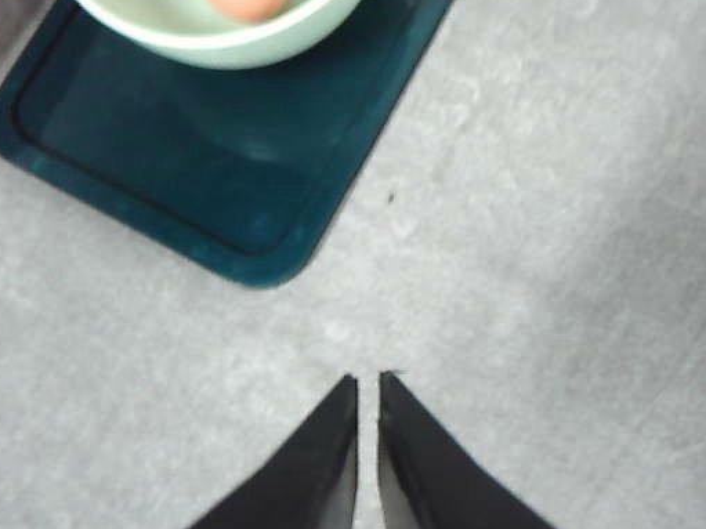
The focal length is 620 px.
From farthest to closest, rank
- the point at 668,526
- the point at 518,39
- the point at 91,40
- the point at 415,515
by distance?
the point at 91,40 → the point at 518,39 → the point at 668,526 → the point at 415,515

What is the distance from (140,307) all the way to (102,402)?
0.041 m

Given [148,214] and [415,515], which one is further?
[148,214]

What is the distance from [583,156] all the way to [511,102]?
0.037 meters

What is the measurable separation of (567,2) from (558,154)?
68 mm

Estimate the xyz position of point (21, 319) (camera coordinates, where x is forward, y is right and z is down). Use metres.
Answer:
(0.270, -0.140, 0.023)

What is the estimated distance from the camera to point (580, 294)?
0.802ft

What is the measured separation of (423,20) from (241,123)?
0.296 feet

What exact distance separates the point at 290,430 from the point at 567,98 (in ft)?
0.578

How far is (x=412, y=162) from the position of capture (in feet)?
0.856

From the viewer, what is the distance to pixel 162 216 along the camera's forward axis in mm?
265

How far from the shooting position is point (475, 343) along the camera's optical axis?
0.808 feet

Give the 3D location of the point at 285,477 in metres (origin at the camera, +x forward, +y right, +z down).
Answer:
(0.086, -0.009, 0.029)

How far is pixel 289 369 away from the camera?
254mm

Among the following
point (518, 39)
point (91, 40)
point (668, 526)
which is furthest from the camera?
point (91, 40)

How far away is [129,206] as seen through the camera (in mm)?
267

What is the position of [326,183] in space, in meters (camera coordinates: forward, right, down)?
(0.258, -0.011, -0.034)

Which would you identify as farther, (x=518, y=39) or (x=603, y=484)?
(x=518, y=39)

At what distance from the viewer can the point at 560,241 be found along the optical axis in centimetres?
24.8

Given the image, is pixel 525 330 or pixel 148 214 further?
pixel 148 214

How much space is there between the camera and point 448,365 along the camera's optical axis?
246mm

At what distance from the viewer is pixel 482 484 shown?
8.3 centimetres

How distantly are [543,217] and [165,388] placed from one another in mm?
169
